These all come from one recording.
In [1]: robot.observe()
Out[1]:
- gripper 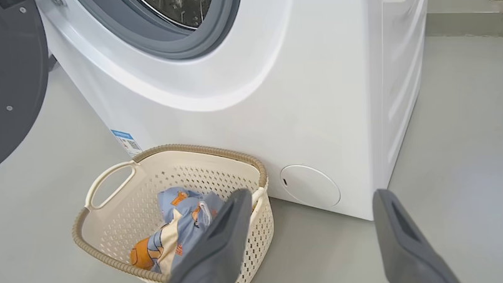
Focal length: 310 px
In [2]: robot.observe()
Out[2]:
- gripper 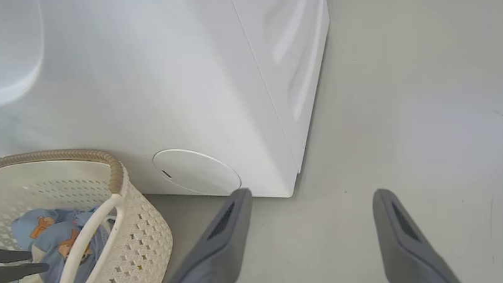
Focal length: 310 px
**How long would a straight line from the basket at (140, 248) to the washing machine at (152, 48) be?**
roughly 22.4 centimeters

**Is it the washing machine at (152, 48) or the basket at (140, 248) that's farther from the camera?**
the basket

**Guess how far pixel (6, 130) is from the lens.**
roughly 40.5 centimeters

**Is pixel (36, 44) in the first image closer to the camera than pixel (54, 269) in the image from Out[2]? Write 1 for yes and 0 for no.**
0

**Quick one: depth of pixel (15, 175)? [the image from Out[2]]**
roughly 45.7 centimeters

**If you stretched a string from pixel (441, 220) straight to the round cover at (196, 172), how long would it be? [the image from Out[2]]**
roughly 28.1 centimeters

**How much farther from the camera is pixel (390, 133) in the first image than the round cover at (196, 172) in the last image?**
8.5 centimeters

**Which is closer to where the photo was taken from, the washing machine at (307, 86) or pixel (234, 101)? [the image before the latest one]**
the washing machine at (307, 86)

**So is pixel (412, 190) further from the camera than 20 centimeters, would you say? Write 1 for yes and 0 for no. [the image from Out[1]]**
1

